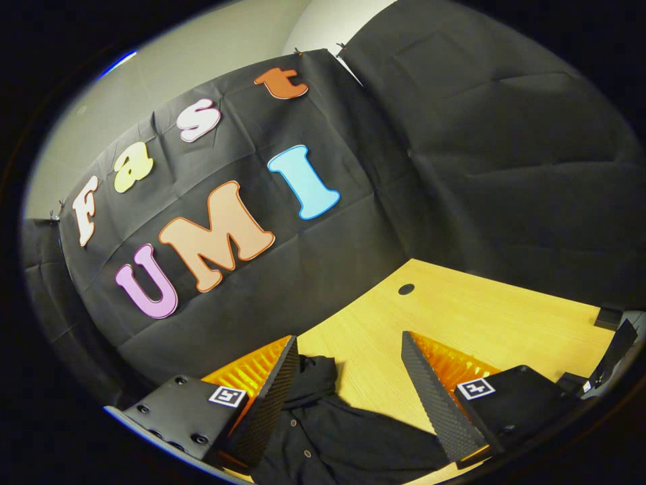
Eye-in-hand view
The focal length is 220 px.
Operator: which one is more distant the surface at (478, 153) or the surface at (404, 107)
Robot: The surface at (404, 107), I'd say.
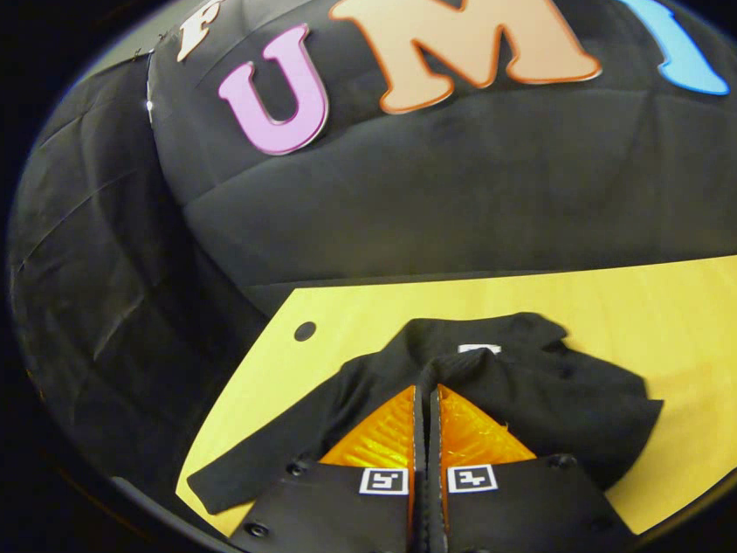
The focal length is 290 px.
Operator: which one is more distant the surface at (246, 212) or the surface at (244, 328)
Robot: The surface at (244, 328), I'd say.
